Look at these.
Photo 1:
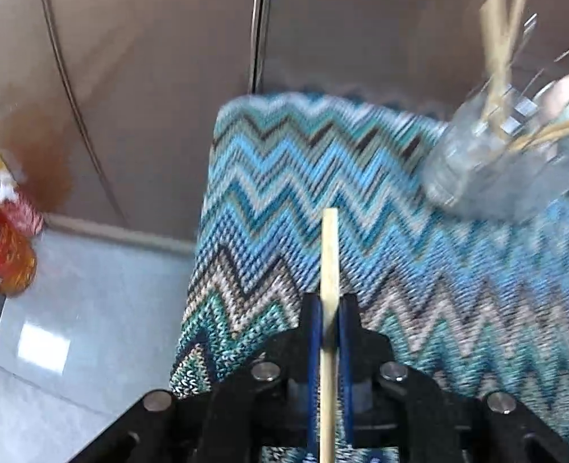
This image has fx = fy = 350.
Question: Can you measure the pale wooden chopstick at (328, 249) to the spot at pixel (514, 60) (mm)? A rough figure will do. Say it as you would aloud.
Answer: three hundred eight millimetres

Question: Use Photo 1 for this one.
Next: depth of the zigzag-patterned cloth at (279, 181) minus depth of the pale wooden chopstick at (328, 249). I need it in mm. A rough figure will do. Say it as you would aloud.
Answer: one hundred fifty millimetres

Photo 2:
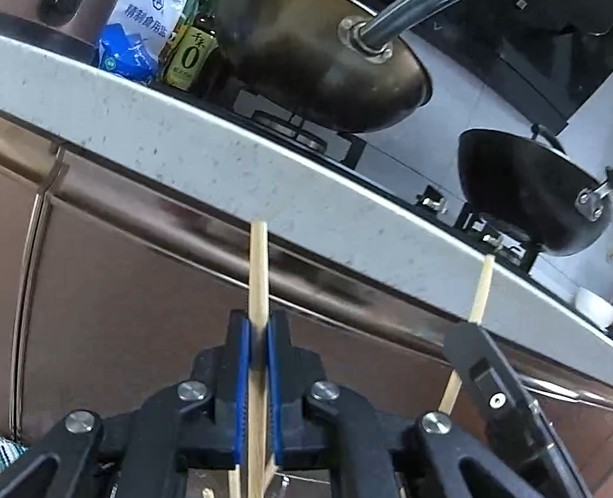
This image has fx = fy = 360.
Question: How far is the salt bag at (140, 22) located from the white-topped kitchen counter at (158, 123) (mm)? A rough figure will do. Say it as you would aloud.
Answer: three hundred one millimetres

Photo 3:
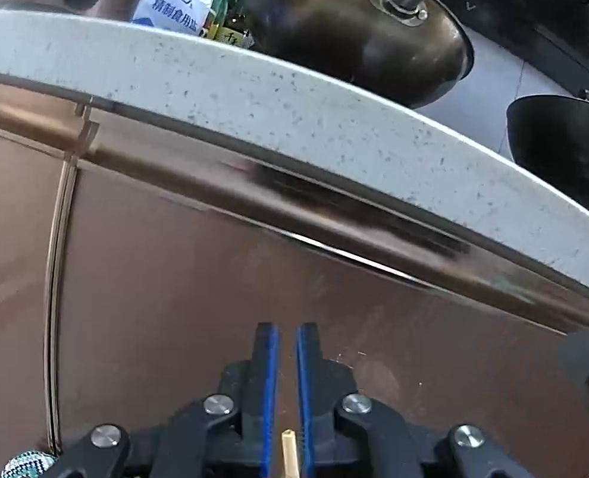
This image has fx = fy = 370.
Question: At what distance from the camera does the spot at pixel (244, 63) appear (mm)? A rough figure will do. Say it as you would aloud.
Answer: one hundred sixty-five millimetres

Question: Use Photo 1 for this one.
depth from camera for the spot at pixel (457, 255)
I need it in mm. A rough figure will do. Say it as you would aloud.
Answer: two hundred sixty-seven millimetres

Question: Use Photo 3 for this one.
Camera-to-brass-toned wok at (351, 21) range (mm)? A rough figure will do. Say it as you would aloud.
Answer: three hundred thirty-three millimetres

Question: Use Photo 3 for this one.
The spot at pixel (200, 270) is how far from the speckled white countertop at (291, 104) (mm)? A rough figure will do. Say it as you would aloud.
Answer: one hundred one millimetres

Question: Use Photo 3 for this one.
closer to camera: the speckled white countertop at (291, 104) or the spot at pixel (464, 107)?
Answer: the speckled white countertop at (291, 104)

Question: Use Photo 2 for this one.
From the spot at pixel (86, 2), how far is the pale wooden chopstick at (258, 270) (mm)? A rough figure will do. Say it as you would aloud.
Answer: two hundred seventy-four millimetres

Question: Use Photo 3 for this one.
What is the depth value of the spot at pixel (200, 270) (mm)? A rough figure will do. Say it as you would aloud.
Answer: one hundred ninety-eight millimetres

